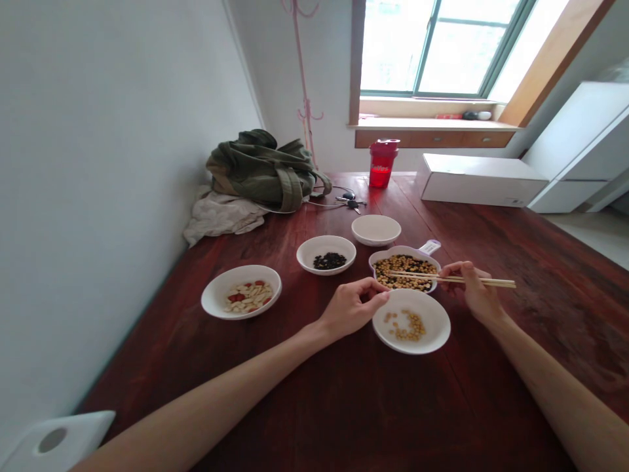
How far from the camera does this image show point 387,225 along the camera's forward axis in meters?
0.471

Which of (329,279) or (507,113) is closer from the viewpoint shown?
(329,279)

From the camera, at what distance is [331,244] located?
1.539ft

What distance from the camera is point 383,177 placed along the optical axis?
699 mm

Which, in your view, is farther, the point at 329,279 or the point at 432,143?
the point at 432,143

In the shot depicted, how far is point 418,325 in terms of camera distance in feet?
1.070

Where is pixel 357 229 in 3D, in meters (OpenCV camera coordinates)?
(0.102, -0.020, 0.475)

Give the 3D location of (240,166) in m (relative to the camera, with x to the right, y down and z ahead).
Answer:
(-0.196, -0.252, 0.614)

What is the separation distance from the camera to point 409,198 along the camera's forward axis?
0.667 meters

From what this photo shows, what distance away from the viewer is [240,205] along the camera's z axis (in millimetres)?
573

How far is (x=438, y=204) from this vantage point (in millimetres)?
629

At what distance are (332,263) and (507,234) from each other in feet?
1.623

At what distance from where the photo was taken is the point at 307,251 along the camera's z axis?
0.458 m

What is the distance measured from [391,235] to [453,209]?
32.6cm

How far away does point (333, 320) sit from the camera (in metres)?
0.309

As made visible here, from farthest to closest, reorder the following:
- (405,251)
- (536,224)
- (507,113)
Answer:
(507,113), (536,224), (405,251)

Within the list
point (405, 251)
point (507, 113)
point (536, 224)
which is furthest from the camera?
point (507, 113)

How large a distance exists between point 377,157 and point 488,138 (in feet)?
6.208

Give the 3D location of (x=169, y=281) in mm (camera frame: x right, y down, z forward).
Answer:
(-284, 121, 485)

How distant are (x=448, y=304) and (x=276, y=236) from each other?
433 millimetres

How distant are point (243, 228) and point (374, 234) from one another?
1.108 feet

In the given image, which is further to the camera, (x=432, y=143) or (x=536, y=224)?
(x=432, y=143)

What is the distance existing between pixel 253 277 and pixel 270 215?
0.277 metres
